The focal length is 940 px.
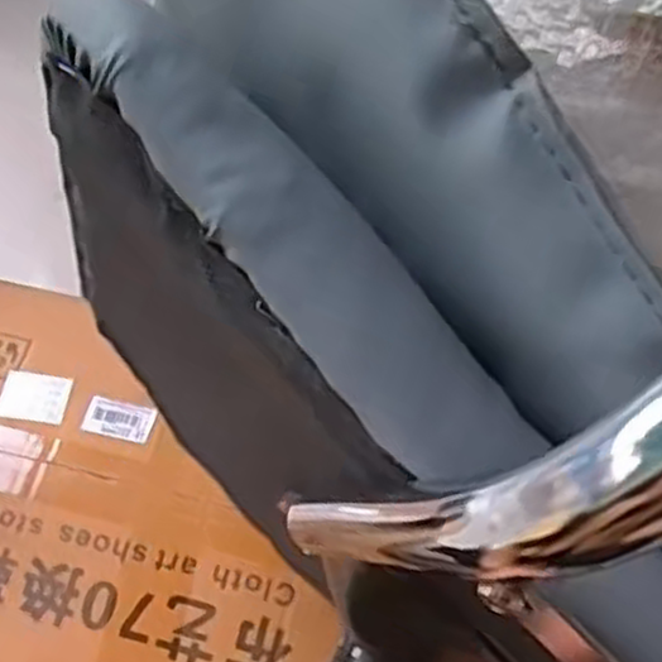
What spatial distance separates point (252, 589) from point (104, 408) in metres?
0.172

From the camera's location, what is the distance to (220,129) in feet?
0.710

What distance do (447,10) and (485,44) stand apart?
12 millimetres

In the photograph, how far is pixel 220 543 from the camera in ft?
2.029

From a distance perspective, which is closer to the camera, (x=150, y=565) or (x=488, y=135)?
(x=488, y=135)

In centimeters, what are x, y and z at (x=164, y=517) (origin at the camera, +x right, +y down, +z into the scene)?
(-11.3, 12.7, 62.6)

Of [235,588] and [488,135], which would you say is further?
[235,588]

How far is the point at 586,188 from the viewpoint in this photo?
0.712 feet

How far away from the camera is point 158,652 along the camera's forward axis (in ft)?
1.920

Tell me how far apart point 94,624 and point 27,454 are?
137mm

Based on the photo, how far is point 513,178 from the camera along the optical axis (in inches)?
8.68

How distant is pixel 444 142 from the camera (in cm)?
22.4

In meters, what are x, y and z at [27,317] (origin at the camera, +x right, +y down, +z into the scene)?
(-0.237, -0.010, 0.712)

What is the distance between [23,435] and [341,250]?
1.678ft

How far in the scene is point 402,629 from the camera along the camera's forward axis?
352mm

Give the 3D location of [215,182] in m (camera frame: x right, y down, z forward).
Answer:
(-0.027, -0.034, 0.214)

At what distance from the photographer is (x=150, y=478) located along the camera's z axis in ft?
2.115

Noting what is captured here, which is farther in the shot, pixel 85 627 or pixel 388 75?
pixel 85 627

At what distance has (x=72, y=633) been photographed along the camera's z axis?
591 mm

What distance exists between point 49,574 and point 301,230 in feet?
1.536

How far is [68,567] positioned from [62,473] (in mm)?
70
